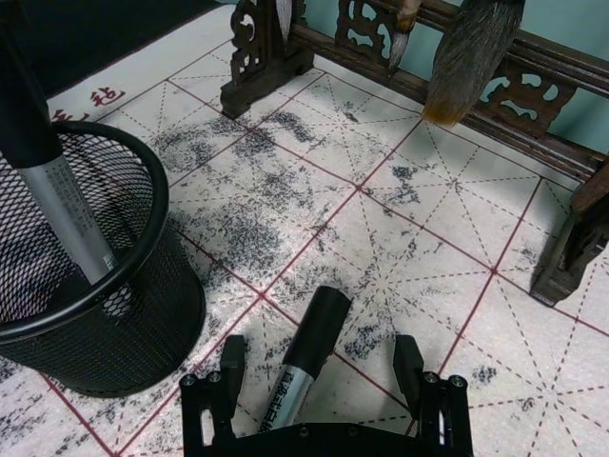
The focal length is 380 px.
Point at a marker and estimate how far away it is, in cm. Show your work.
Pixel: (316, 337)
Edges: (286, 354), (319, 370)
Size in pixels = √((319 - 286)² + (370 - 354)²) = 37 px
Actual size ≈ 1.8 cm
Distance from the camera = focal length × actual size / size in pixels = 380 × 1.8 / 37 = 18.5 cm
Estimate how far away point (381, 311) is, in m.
0.210
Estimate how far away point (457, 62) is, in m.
0.178
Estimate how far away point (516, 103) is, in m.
0.204
